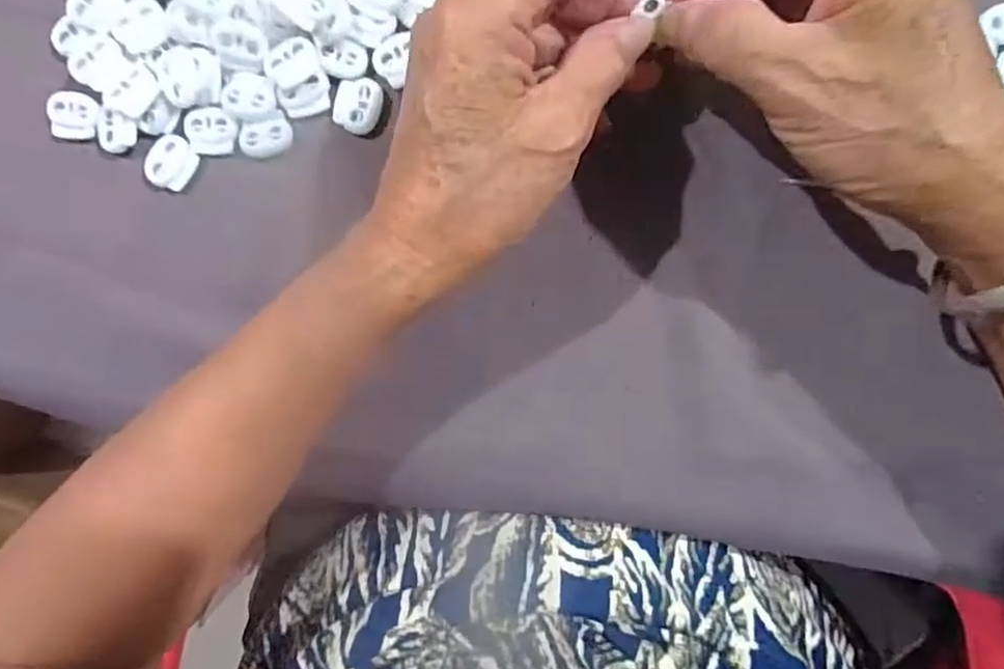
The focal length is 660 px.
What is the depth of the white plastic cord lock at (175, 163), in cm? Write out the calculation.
Endpoints: (187, 140), (154, 187)
Real size ≈ 2.4 cm
Apparent size = √((187 − 154)² + (187 − 140)²) = 57 px
Depth = focal length × real size / apparent size = 660 × 2.4 / 57 = 27.8 cm
